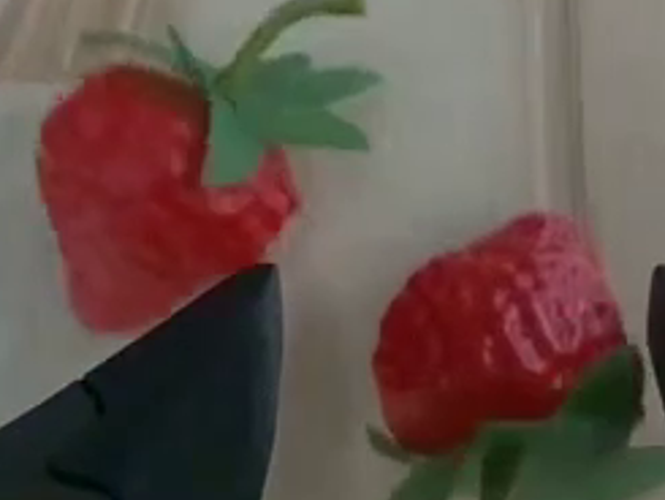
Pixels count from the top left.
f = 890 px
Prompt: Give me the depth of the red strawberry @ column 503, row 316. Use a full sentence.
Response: The depth of the red strawberry @ column 503, row 316 is 10.6 centimetres.

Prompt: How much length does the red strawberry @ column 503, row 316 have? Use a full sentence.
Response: Tip to tip, the red strawberry @ column 503, row 316 measures about 3.1 centimetres.

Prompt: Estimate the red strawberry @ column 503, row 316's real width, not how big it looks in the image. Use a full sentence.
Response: From the image, the width of the red strawberry @ column 503, row 316 is estimated at 2.2 centimetres.

